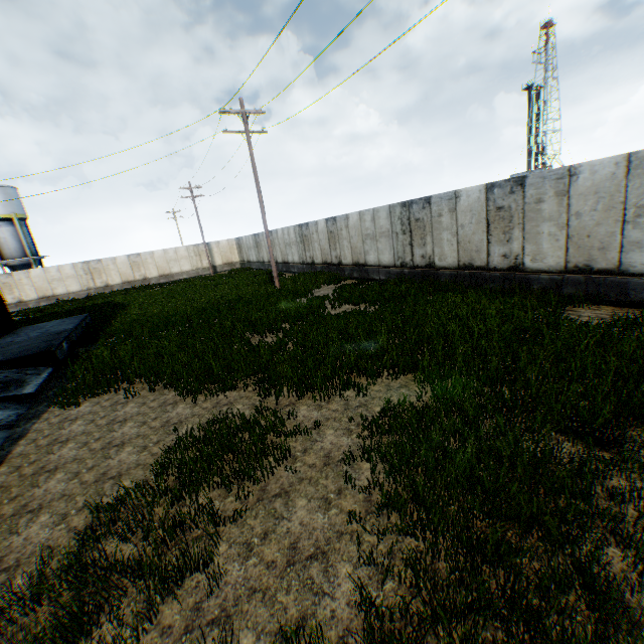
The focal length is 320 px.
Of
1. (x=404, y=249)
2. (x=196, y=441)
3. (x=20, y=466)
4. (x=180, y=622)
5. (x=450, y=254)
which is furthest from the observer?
(x=404, y=249)

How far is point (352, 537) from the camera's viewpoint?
3443mm

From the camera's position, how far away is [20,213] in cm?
3516

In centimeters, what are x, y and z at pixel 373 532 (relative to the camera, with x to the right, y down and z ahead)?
(56, 227, 346)

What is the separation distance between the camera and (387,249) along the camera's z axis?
1592cm

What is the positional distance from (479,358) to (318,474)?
13.2 feet

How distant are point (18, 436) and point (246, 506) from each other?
20.5ft

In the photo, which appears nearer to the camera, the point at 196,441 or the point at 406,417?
the point at 406,417

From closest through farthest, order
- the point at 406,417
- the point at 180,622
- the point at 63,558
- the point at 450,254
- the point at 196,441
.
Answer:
1. the point at 180,622
2. the point at 63,558
3. the point at 406,417
4. the point at 196,441
5. the point at 450,254

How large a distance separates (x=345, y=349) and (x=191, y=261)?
34.9 m

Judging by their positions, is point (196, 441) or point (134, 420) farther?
point (134, 420)

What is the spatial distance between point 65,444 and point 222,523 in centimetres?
447

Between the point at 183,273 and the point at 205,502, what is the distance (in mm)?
37647

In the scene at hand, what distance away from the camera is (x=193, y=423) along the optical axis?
6230mm

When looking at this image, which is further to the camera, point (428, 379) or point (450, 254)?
point (450, 254)

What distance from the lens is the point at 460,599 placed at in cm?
248

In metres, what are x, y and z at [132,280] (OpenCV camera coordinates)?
(-20.97, -4.62, 35.59)

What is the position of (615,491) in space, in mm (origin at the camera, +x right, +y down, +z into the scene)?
(3010, 1740, 3305)

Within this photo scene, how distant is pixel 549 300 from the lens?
9320 millimetres

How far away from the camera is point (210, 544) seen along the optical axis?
11.2ft

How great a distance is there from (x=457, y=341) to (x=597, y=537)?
473cm

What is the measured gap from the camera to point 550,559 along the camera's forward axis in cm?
292

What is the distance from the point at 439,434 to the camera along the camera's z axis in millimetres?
4461
